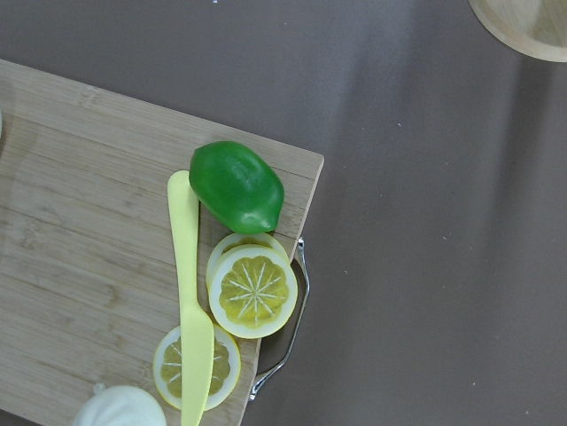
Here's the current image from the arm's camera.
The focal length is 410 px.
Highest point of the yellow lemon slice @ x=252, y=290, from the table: 3.3 centimetres
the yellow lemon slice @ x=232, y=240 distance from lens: 28.1 centimetres
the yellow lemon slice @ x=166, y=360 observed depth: 27.5 centimetres
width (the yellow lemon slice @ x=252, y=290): 5.7 centimetres
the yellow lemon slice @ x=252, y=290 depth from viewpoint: 26.8 centimetres
